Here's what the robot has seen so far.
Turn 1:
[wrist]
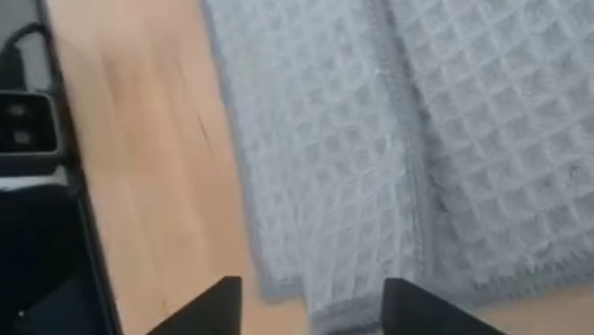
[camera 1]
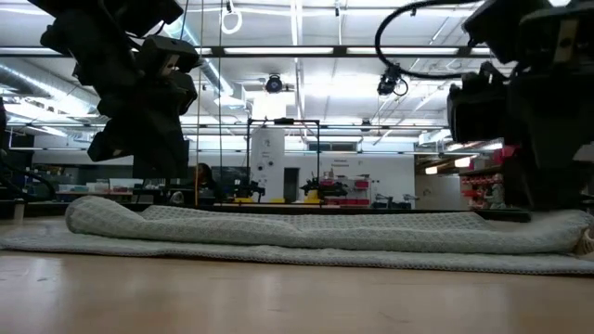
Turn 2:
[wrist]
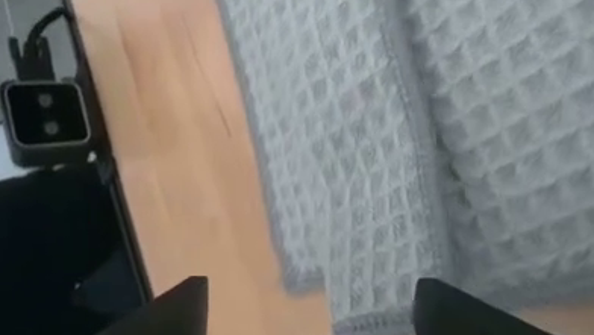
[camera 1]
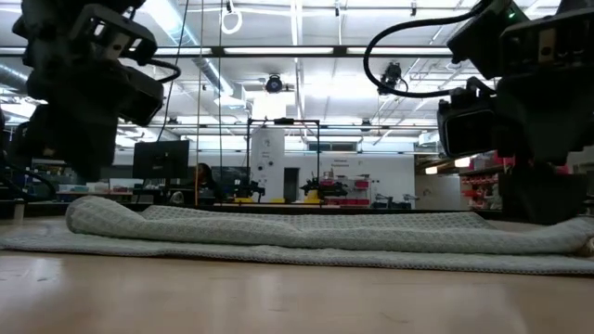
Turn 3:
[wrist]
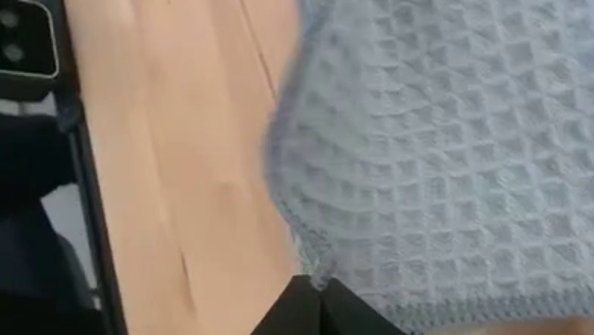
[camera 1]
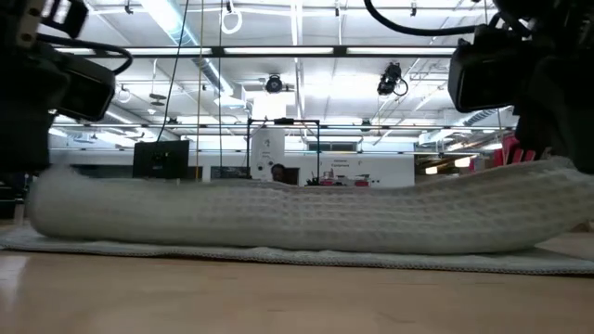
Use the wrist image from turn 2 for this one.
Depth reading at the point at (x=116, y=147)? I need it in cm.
29.7
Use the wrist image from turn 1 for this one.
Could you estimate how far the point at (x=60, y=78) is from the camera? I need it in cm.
32.1
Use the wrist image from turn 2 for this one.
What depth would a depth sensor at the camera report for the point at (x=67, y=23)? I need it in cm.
33.8
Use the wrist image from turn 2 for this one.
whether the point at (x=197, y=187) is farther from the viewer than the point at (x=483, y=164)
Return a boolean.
true
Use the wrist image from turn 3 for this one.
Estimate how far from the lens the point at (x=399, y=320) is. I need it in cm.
13.6
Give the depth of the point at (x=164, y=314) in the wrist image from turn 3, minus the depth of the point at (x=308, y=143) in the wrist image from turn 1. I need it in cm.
5.6
